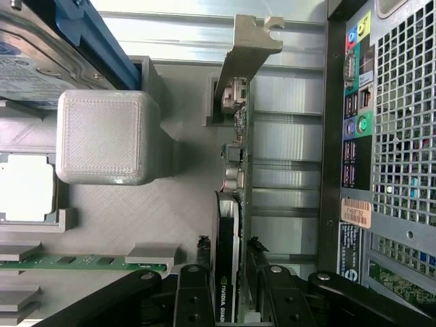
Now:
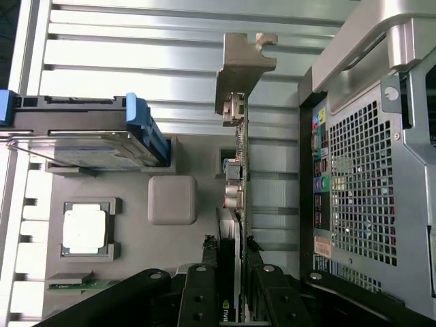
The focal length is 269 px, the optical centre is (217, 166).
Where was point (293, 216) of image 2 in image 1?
[313, 172]
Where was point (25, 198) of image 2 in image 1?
out of view
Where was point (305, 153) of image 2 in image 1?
[333, 87]
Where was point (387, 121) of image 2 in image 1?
out of view
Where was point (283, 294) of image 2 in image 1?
on the gripper
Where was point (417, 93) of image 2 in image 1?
out of view
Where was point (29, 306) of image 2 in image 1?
out of view
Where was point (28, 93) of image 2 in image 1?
out of view
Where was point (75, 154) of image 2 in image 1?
out of view
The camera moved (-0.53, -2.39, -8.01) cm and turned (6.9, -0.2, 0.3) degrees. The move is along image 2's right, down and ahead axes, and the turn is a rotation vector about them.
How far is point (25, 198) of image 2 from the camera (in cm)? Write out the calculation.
Match in image 1: out of view, so can't triangulate
Depth ≈ 29.7 cm
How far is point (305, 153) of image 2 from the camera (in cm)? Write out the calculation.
Match in image 1: (333, 87)
Lens distortion: small
With the camera's turn undone = (333, 87) rotated by (-6.9, 0.2, -0.3) degrees = (331, 120)
Shift in y = 120 - 153 = -33 px
Pixels from centre = 120 - 166 = -46 px
Depth = (focal length · move down - pixels from centre · move ahead) / shift = (269 · (-2.39) - (-46) · (-8.01)) / (-33) = (-642.91 - 368.46) / (-33) = -1011.37 / (-33) = 30.6 cm
